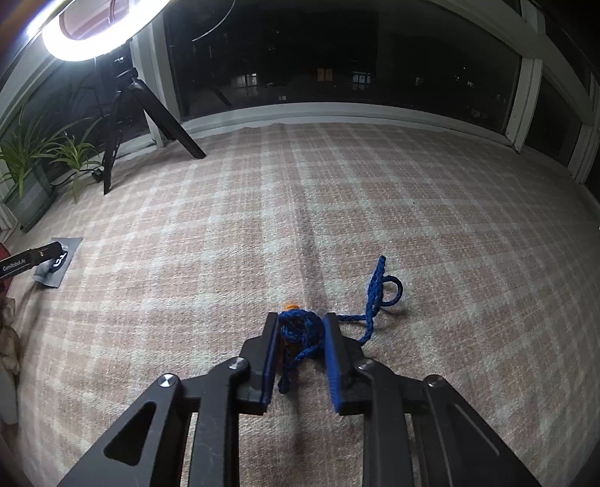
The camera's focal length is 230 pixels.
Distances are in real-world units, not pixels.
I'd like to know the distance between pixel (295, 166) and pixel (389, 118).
10.8 in.
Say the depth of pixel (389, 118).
14.5 in.
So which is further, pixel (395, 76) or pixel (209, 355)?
Pixel (395, 76).
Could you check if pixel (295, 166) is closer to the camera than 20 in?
Yes.
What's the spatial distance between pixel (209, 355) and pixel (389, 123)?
17.5 in.
